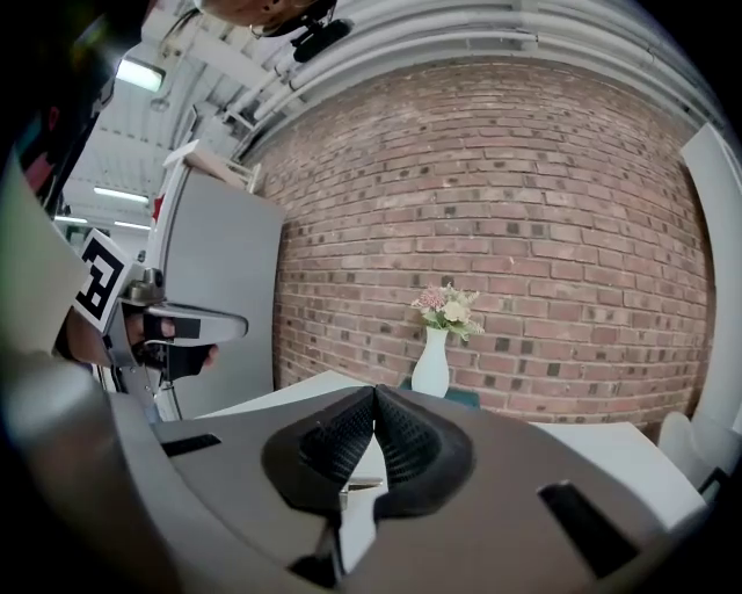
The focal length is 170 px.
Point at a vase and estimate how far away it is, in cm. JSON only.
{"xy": [431, 370], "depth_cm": 44.2}
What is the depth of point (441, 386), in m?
0.427
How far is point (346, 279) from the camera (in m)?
0.724
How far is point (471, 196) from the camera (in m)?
0.511
